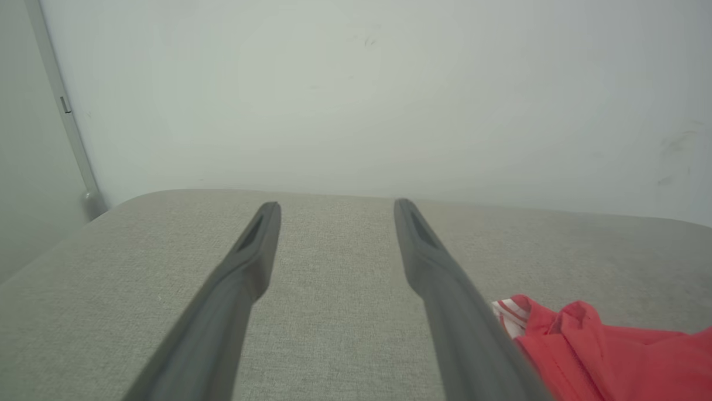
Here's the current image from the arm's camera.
In this photo, of the surface at x=341, y=200 and the surface at x=93, y=314, the one closer to the camera is the surface at x=93, y=314.
From the viewpoint of this photo, the surface at x=114, y=90 is 59 cm away.
The depth of the surface at x=211, y=17 is 52 cm.
The surface at x=531, y=59 sits 55 cm from the camera.
In the real scene, the surface at x=531, y=59 and the surface at x=651, y=47 are separated by 25 cm, point to point.
The real-world distance between the surface at x=114, y=90 and the surface at x=627, y=194 is approximately 122 cm.
Between the surface at x=651, y=47 and the surface at x=627, y=194, the nearer to the camera turns out to be the surface at x=651, y=47.
